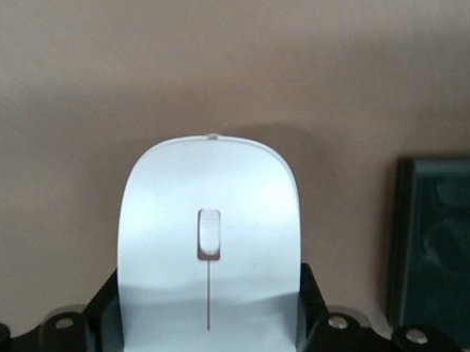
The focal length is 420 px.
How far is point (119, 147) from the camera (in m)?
0.17
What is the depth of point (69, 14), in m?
0.16
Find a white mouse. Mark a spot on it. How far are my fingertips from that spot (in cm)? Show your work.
Where the fingertips would meet: pixel (213, 297), depth ≈ 16.4 cm
White mouse: pixel (208, 242), depth ≈ 12.1 cm
Ahead = object depth − fingertip depth = 12.1 − 16.4 = -4.3 cm
Right of the fingertips ≈ 0.1 cm
Down from the fingertips ≈ -3.3 cm
Total distance = √(ahead² + right² + down²) = √((-4.3)² + 0.1² + (-3.3)²) = 5.4 cm
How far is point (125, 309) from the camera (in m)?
0.13
